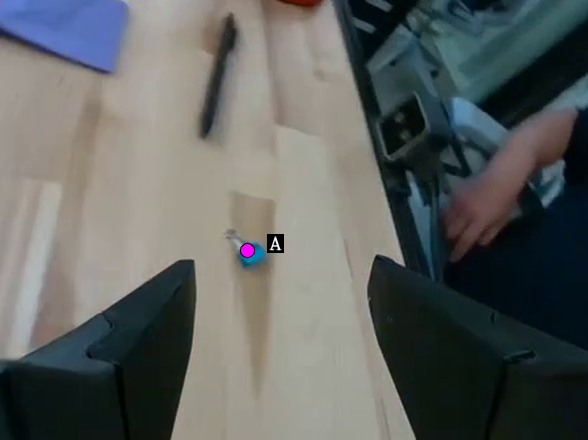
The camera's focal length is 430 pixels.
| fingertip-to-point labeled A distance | 13.7 centimetres |
